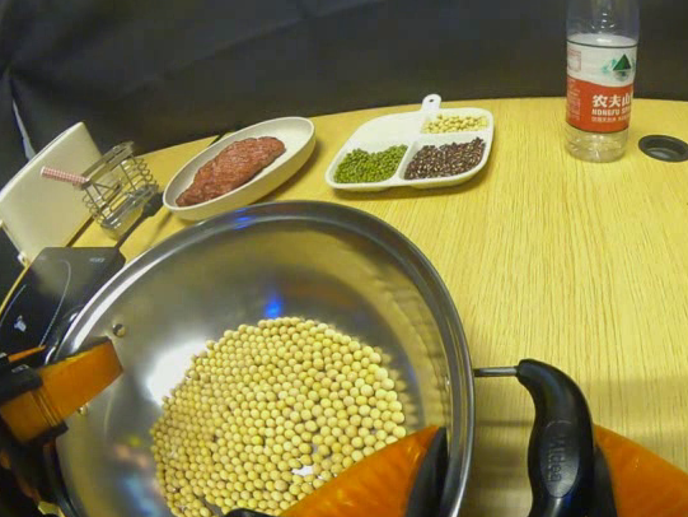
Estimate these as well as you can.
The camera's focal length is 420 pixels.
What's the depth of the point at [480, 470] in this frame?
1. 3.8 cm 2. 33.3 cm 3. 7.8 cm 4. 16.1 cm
4.
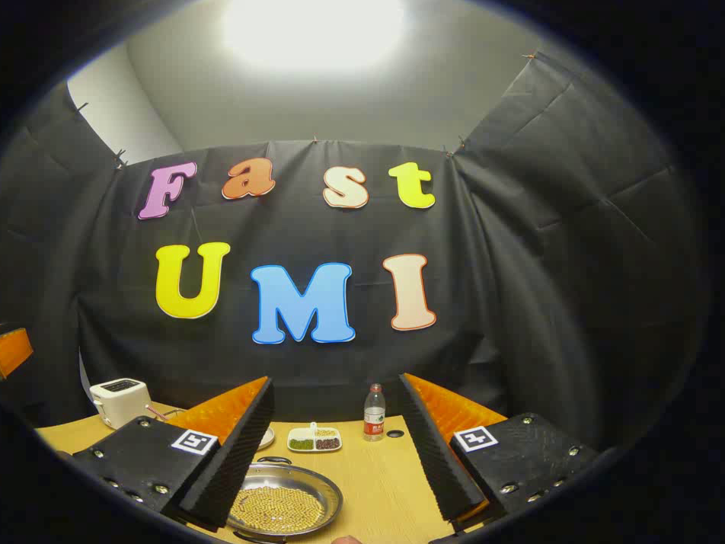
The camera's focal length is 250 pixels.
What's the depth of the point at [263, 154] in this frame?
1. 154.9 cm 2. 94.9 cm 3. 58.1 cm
2.
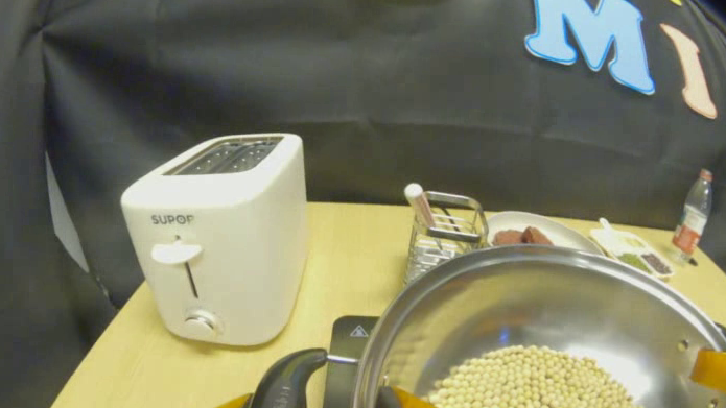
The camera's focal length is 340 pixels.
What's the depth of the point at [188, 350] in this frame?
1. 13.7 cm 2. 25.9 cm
2.
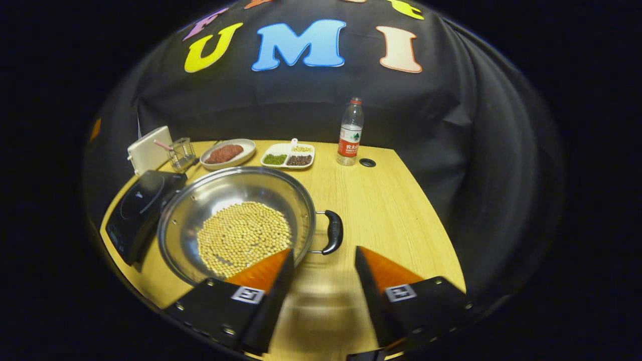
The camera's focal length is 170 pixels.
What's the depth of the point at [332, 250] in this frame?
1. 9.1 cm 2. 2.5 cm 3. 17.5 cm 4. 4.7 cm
3.
